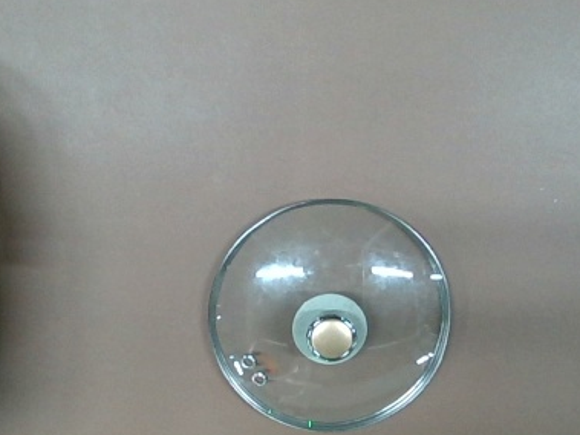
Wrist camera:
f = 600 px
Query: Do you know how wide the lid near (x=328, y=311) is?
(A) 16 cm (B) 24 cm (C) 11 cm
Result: B
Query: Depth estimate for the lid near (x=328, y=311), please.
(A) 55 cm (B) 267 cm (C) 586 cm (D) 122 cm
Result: A
